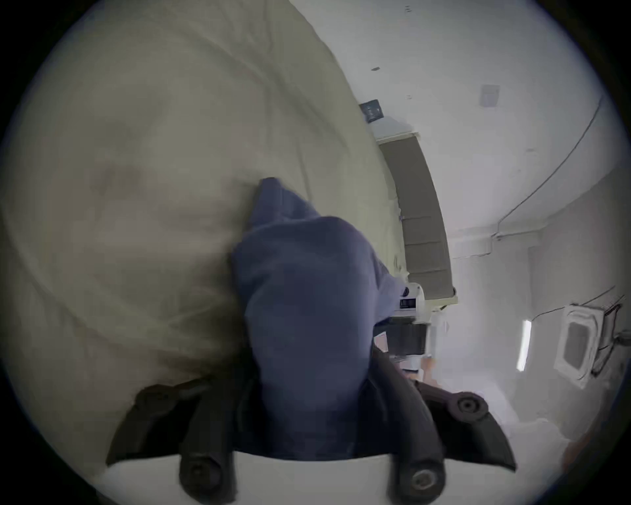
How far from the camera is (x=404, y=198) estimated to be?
1.042 meters

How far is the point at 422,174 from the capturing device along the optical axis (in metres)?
1.004

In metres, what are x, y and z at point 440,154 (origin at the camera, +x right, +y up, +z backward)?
(1.141, 0.895, -1.302)

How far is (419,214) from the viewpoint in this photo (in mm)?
987

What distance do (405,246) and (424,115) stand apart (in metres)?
0.958

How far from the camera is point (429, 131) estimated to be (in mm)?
1059

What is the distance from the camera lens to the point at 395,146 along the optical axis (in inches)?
43.98

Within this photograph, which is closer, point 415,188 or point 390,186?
point 390,186

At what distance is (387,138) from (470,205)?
1673 millimetres

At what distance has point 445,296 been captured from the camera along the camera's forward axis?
2.922 feet

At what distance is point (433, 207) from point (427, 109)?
2.314 ft

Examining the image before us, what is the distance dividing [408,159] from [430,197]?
31.8 cm

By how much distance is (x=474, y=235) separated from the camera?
2.393 m

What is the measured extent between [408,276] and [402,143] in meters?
0.926

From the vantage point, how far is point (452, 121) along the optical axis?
90.7cm

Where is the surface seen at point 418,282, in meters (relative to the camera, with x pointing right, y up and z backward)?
(0.596, -0.173, -0.969)

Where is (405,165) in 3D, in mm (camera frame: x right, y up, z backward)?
(600, 578, -1065)

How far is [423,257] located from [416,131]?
96.8cm

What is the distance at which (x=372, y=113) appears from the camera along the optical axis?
38.20 inches

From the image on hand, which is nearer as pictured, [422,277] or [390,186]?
[390,186]
